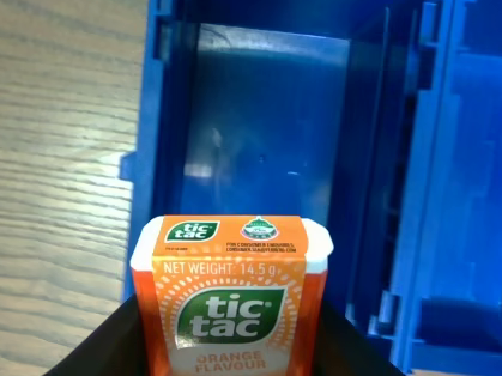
Input: Which direction along the image's vertical axis must the gripper shift to point at the orange candy box at pixel (233,297)?
Output: Up
Input: How far to the left or right of where the gripper is pointing is the orange candy box at pixel (233,297)?
Output: 0.3 cm right
Input: What's the depth of the orange candy box at pixel (233,297) in this frame?
Output: 7.5 cm
